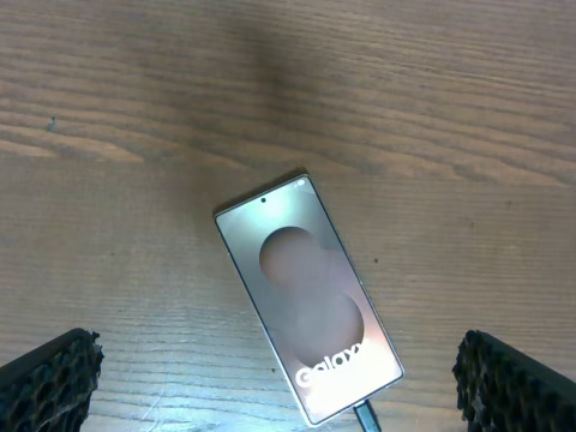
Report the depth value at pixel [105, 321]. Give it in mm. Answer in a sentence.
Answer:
I'd estimate 261 mm.
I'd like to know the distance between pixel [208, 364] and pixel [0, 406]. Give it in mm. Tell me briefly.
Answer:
Straight line: 214 mm.
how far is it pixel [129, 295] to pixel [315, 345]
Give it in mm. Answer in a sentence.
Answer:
The distance is about 133 mm.
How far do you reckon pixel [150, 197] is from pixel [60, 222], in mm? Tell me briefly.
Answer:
Approximately 63 mm.
